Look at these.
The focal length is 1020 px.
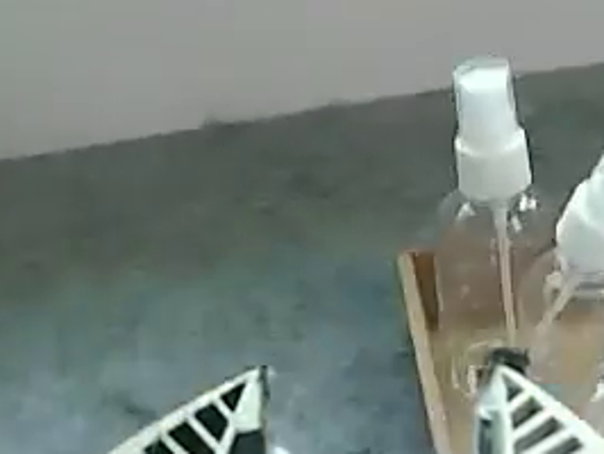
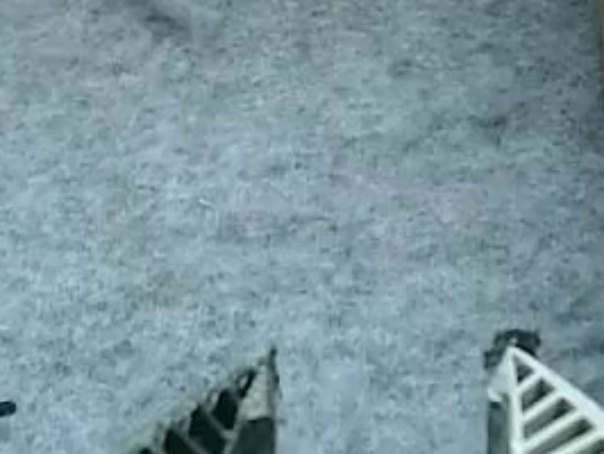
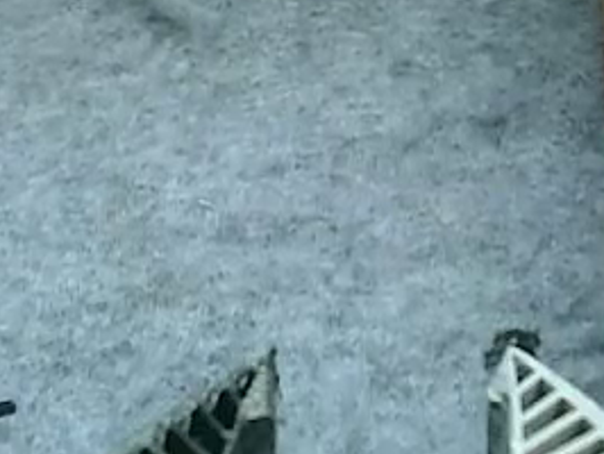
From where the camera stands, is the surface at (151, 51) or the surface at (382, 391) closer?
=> surface at (382, 391)
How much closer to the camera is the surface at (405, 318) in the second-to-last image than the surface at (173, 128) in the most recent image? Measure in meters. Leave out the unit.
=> 0.038
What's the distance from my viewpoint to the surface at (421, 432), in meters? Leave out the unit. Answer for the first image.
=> 0.374
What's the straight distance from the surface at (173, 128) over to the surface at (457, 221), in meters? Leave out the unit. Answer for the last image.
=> 0.073
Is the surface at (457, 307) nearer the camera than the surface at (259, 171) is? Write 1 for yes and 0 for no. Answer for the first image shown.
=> 1
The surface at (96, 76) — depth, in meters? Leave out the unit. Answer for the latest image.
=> 0.260
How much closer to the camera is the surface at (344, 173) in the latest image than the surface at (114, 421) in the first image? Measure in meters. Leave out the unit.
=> 0.165
